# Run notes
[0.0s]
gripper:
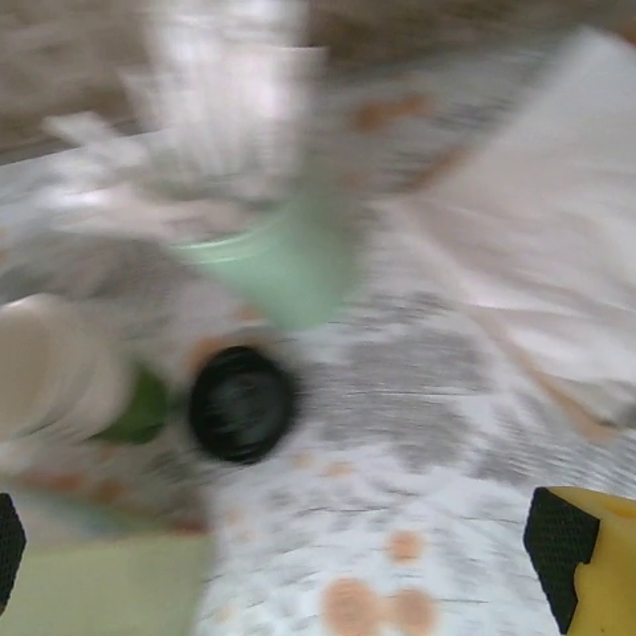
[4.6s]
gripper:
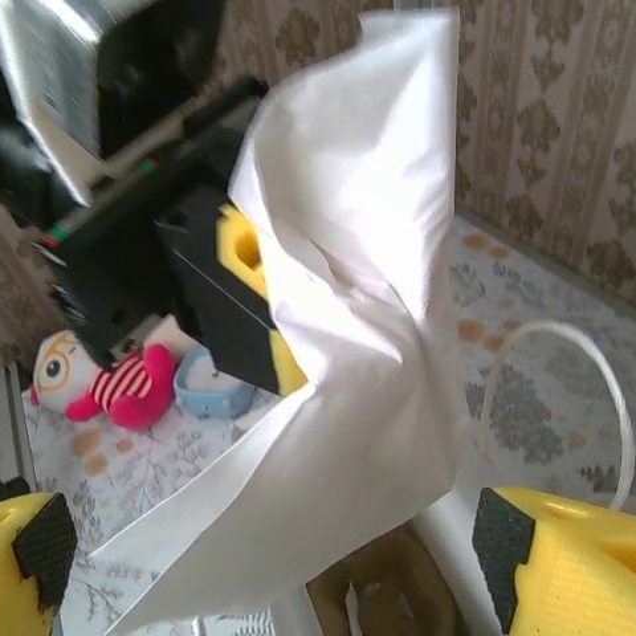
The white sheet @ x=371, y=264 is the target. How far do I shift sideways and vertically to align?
right by 0.025 m, up by 0.028 m
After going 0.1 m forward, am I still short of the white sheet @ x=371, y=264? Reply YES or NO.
NO
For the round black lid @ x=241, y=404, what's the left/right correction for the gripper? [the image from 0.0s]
left by 0.020 m
